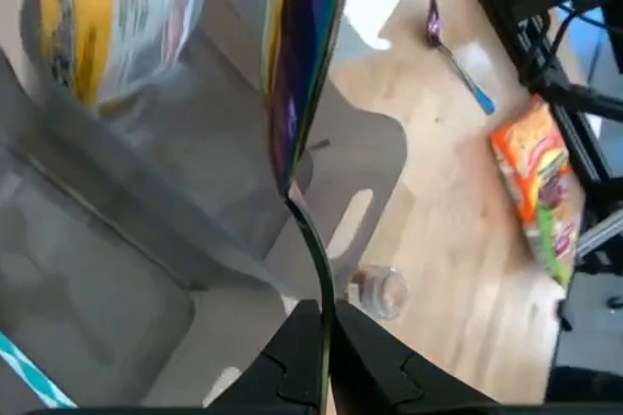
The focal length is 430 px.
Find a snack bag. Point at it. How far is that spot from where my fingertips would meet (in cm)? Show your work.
Where the fingertips would meet: at (318, 314), depth: about 11.0 cm
Snack bag: at (528, 142), depth: about 50.2 cm
Ahead = object depth - fingertip depth = 50.2 - 11.0 = 39.2 cm
Right of the fingertips: about 28.6 cm
Down from the fingertips: about -13.6 cm
Total distance = sqrt(ahead^2 + right^2 + down^2) = sqrt(39.2^2 + 28.6^2 + (-13.6)^2) = 50.4 cm
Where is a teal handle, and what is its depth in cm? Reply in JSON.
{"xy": [30, 373], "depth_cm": 21.0}
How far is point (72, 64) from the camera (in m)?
0.164
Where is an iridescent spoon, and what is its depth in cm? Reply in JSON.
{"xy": [435, 25], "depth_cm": 42.6}
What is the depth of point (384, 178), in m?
0.280
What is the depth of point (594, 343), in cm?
69.5
